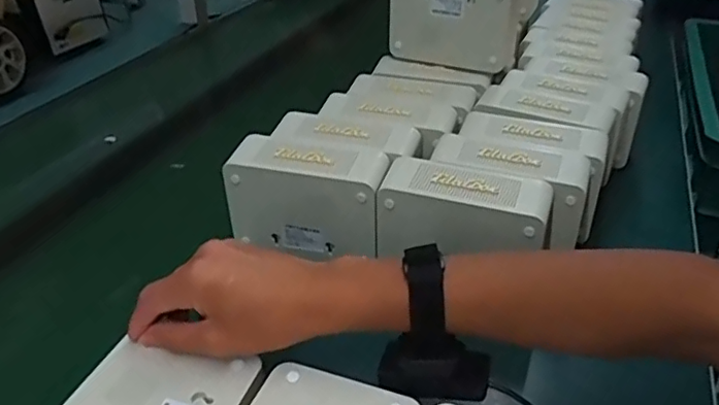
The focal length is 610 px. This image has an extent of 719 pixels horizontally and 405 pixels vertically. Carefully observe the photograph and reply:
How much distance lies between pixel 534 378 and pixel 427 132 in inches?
9.45

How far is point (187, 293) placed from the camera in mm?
383

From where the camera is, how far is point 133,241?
0.759 metres

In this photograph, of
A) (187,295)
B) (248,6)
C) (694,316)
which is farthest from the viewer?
(248,6)

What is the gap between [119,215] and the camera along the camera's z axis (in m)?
0.757

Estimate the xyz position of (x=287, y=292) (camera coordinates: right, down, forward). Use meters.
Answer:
(-0.045, 0.056, 0.383)

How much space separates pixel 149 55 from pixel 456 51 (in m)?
0.538

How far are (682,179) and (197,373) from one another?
1.812 ft

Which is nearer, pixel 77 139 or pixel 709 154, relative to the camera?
pixel 709 154

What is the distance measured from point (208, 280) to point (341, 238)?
179 mm

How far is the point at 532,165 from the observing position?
20.21 inches

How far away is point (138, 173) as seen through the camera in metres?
0.754

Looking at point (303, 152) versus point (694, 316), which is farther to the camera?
point (303, 152)

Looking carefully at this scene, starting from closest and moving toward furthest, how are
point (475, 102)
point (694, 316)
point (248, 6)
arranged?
point (694, 316)
point (475, 102)
point (248, 6)

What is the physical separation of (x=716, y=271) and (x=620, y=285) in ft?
0.178

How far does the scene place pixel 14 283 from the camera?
732 millimetres

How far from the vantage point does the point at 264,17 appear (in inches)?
52.24

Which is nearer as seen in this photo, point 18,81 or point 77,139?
point 77,139

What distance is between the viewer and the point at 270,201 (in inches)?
21.25

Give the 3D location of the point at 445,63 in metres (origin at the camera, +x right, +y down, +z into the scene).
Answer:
(0.097, -0.158, 0.678)

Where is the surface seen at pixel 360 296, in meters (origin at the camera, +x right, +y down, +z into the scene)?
(0.001, 0.058, 0.379)

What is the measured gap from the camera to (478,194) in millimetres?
479

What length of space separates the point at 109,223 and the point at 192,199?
0.343 feet
